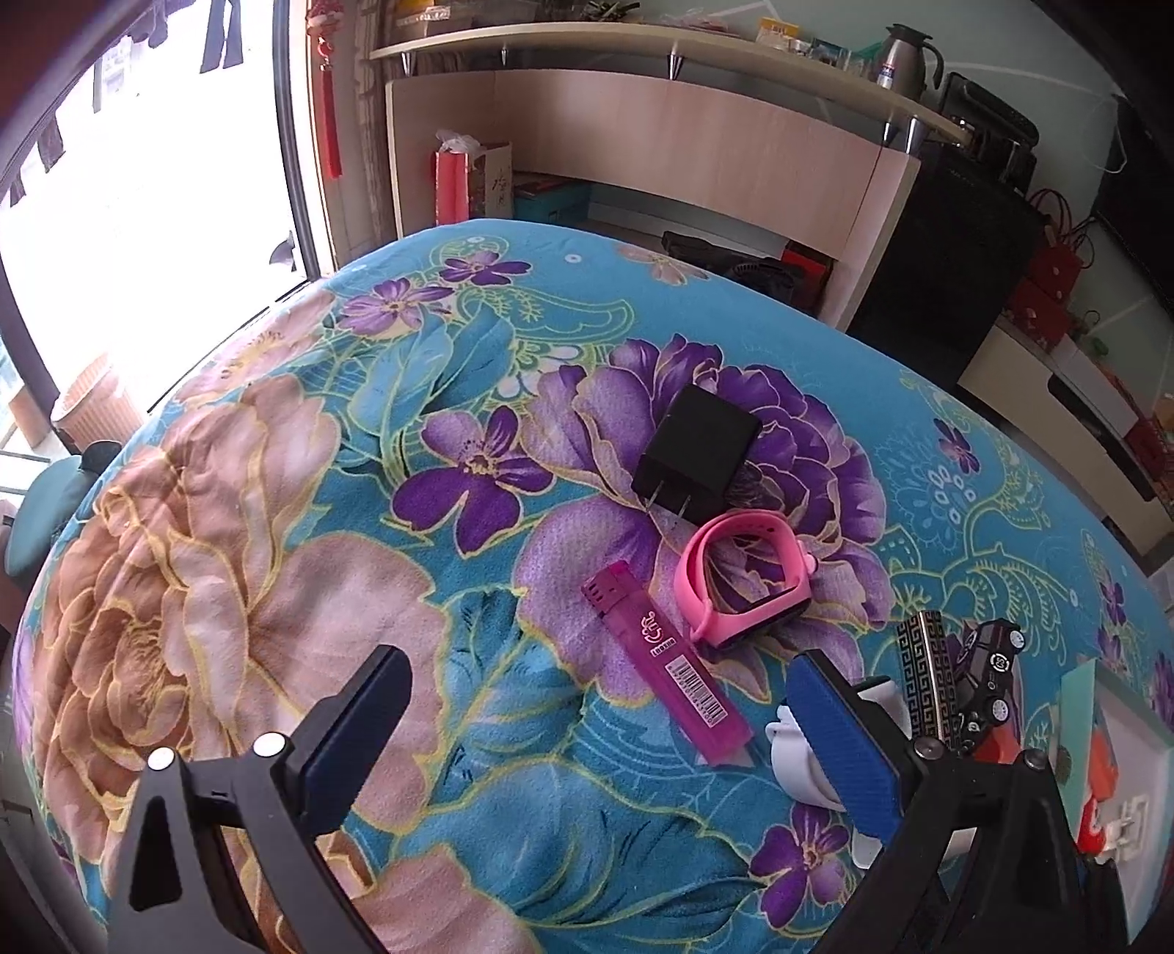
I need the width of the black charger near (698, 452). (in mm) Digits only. 37
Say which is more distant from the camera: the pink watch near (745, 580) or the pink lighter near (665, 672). pink watch
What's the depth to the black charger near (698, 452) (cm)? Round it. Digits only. 18
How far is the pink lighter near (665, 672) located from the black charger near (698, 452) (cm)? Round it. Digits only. 9
